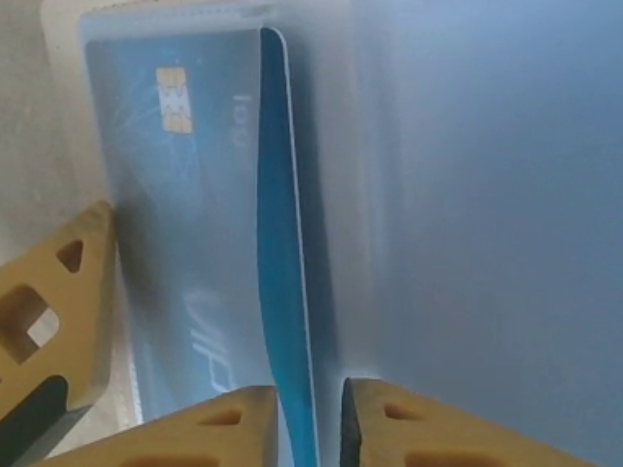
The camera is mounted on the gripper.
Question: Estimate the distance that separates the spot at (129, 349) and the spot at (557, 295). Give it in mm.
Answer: 101

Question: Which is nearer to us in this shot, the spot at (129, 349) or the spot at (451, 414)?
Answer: spot at (451, 414)

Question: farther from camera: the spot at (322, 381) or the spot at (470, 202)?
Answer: spot at (322, 381)

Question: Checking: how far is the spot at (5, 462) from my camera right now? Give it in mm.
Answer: 98

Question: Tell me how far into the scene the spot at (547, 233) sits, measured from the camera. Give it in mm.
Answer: 84

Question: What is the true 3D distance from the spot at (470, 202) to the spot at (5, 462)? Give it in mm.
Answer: 79

